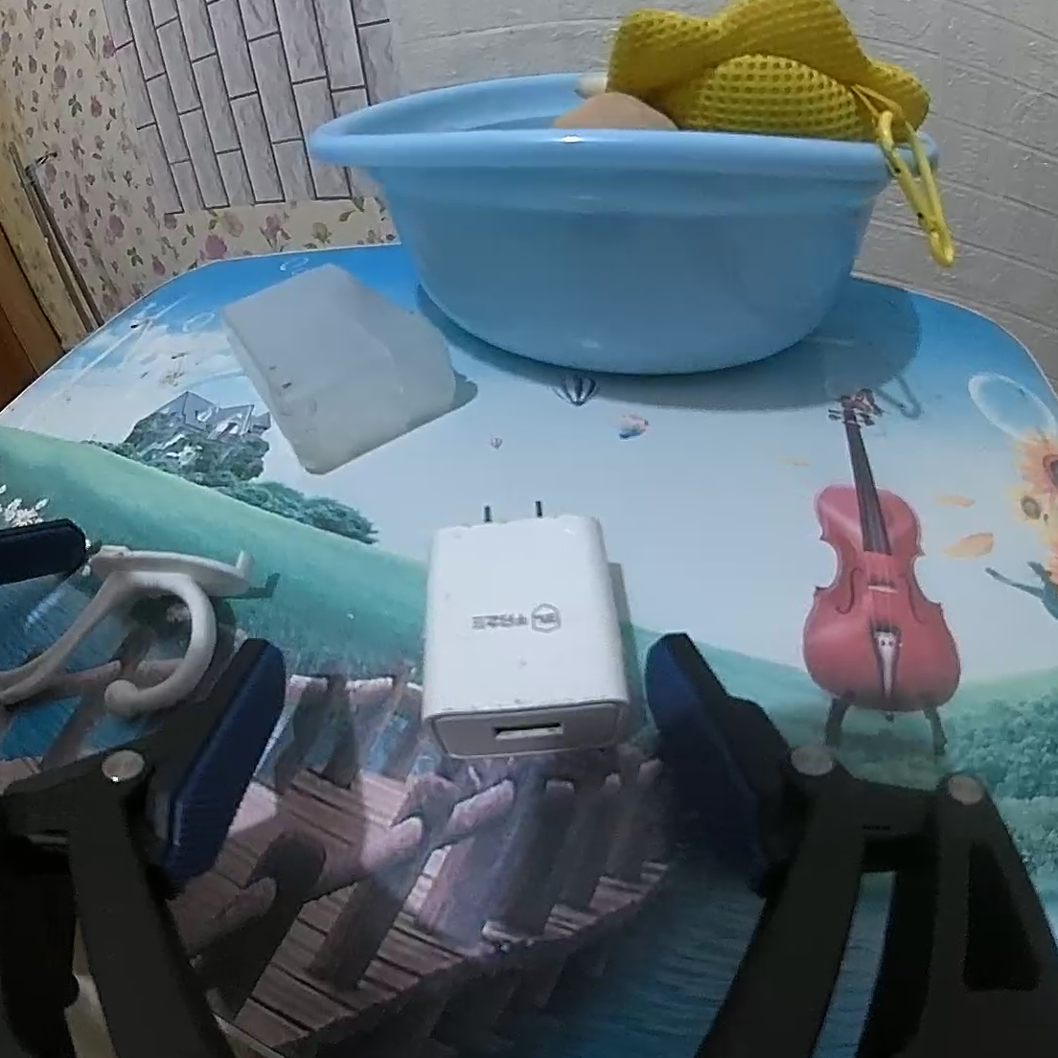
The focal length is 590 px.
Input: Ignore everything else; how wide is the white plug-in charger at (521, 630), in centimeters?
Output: 3.7 cm.
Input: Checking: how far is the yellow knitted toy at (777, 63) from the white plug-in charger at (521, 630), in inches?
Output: 6.2 in.
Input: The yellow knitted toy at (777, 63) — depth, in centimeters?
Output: 11.0 cm.
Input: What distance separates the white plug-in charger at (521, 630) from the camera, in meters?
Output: 0.107 m.
